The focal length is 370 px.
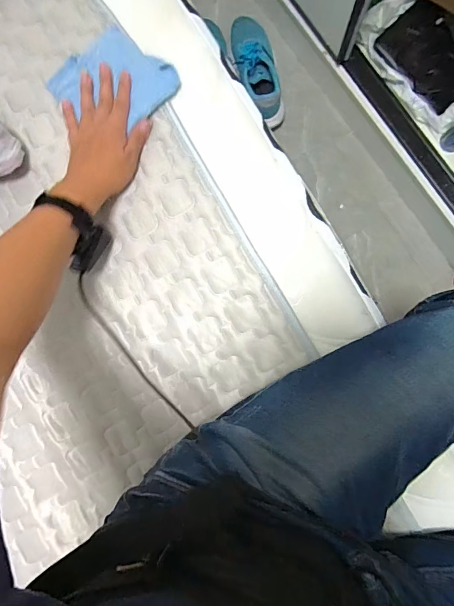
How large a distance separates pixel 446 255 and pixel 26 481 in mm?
1018

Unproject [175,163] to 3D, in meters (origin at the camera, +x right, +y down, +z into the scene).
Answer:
(-0.077, -0.207, 0.555)

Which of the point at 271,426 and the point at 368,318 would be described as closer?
the point at 271,426

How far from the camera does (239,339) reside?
0.554 meters

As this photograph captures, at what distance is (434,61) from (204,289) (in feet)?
2.635

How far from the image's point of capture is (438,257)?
3.164 ft

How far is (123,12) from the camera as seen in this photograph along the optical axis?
567mm

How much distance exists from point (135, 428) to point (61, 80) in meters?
0.538

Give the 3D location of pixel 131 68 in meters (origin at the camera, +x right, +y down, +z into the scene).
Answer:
(-0.140, -0.342, 0.546)

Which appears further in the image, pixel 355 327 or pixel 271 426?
pixel 355 327

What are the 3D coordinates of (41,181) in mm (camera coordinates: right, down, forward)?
(-288, -188, 581)

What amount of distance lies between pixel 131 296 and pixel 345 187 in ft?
2.502

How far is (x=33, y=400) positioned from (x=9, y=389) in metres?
0.037

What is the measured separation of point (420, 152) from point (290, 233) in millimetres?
586

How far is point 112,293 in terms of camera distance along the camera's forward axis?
564 millimetres

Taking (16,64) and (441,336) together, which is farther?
(16,64)

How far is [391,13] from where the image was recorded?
33.52 inches

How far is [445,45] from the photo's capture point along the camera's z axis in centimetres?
83.8

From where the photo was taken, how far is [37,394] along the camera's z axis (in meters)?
0.558

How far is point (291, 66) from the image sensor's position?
40.67 inches

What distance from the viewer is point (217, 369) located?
0.561m
